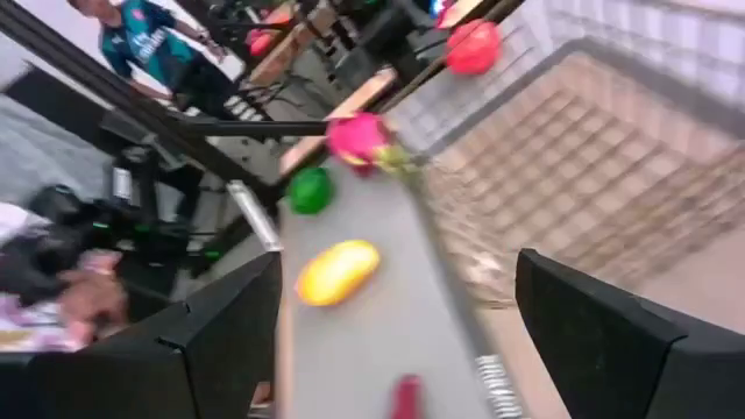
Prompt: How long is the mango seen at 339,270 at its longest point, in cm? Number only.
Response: 11.5

